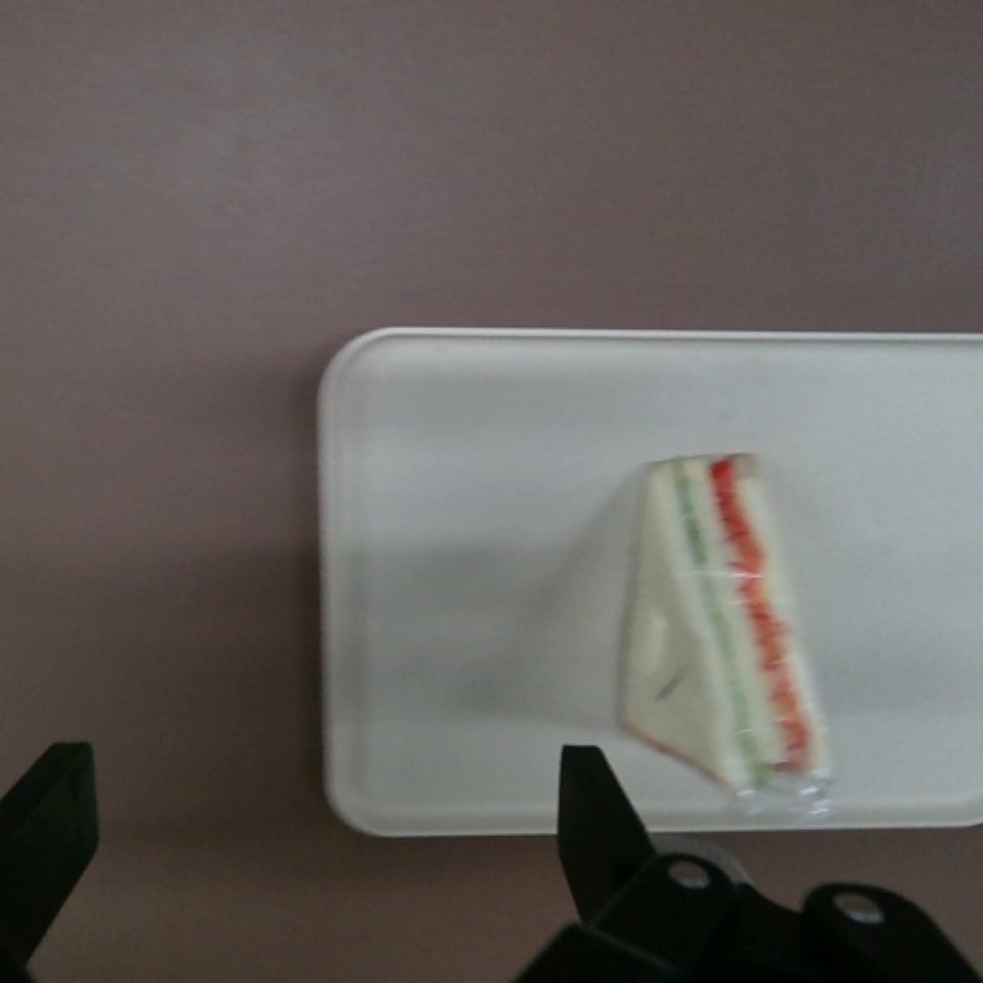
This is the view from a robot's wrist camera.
To be level with the tray at (484, 455), the gripper must still advance 215 mm.
In the wrist camera view, aligning the jaws with the tray at (484, 455) takes a move of 56 mm to the right and 39 mm up.
